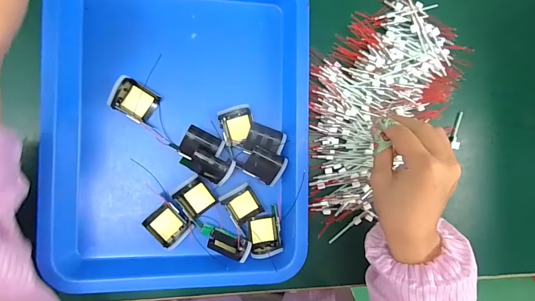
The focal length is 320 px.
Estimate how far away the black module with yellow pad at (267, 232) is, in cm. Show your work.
Opposite edges: (271, 205), (277, 254)
Real span ≈ 5.4 cm
Span in the image = √((277 − 271)² + (254 − 205)²) = 49 px
Depth = focal length × real span ÷ span in the image = 320 × 5.4 ÷ 49 = 35.3 cm
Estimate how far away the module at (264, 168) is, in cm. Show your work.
Opposite edges: (248, 156), (282, 174)
Real span ≈ 4.2 cm
Span in the image = √((282 − 248)² + (174 − 156)²) = 38 px
Depth = focal length × real span ÷ span in the image = 320 × 4.2 ÷ 38 = 35.4 cm
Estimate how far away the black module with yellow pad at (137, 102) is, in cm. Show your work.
Opposite edges: (113, 86), (155, 110)
Real span ≈ 5.1 cm
Span in the image = √((155 − 113)² + (110 − 86)²) = 48 px
Depth = focal length × real span ÷ span in the image = 320 × 5.1 ÷ 48 = 34.0 cm
